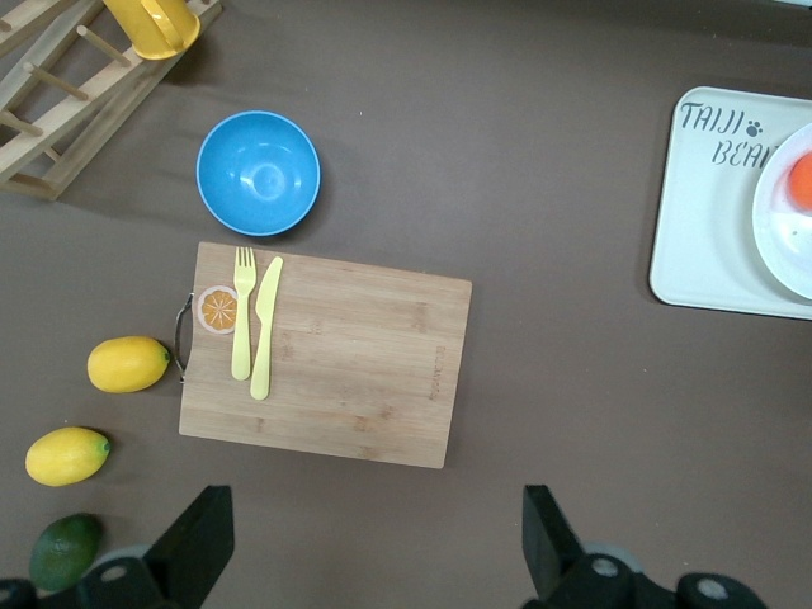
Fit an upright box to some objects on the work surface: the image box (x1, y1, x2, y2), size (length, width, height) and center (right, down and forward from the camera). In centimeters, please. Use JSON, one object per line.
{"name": "yellow lemon", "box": [88, 336, 171, 393], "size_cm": [7.9, 6.1, 5.4], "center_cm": [-31.7, 6.8, 57.8]}
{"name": "blue bowl", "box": [197, 110, 320, 236], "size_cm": [13.1, 13.1, 4.6], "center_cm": [-16.5, -14.8, 56.8]}

